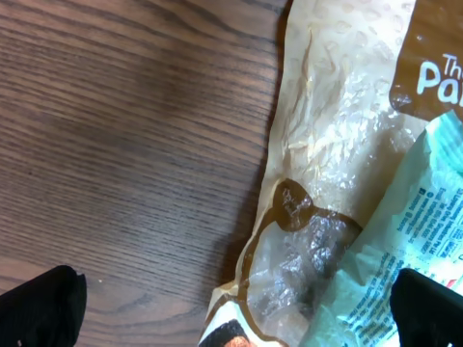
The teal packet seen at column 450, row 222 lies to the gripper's right.
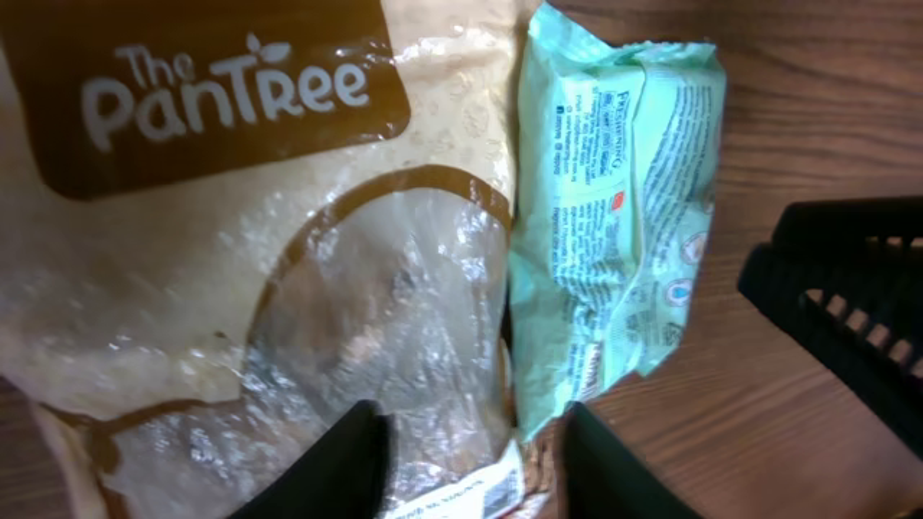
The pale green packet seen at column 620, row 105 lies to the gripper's right.
